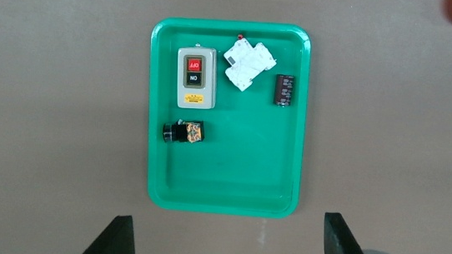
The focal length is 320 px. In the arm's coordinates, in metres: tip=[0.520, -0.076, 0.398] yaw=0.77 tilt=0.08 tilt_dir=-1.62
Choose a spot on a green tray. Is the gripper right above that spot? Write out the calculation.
Green tray: pixel (243, 169)
Going straight down, the gripper lands at: (259, 100)
Gap right in the image ≈ -0.029 m
Gap up in the image ≈ -0.124 m
Image right, in the arm's axes = (cos(yaw), sin(yaw)) = (cos(0.77), sin(0.77)) = (0.718, 0.696)
Image up, in the arm's axes = (-sin(yaw), cos(yaw)) = (-0.696, 0.718)
Move = gap right × image right + gap up × image up = -0.029 × (0.718, 0.696) + (-0.124) × (-0.696, 0.718) = (0.065, -0.109) m
Target = tip + move = (0.520, -0.076) + (0.065, -0.109) = (0.585, -0.185) m
Distance to move = √(0.065² + (-0.109)²) = 0.127 m
Lined up (within 0.02 m)? 0.127 ≥ 0.02, so no
